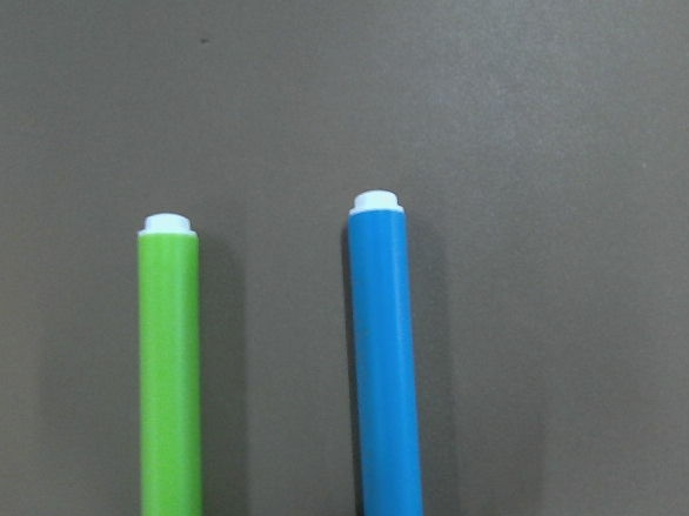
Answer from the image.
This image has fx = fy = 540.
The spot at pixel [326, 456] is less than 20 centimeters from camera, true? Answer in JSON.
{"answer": true}
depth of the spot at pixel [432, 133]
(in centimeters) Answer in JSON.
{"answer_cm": 16.0}
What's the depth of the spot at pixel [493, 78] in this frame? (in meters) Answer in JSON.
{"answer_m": 0.161}
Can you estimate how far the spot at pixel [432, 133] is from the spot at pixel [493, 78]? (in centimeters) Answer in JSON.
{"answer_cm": 2.5}
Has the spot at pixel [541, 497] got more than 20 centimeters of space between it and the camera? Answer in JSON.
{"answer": false}
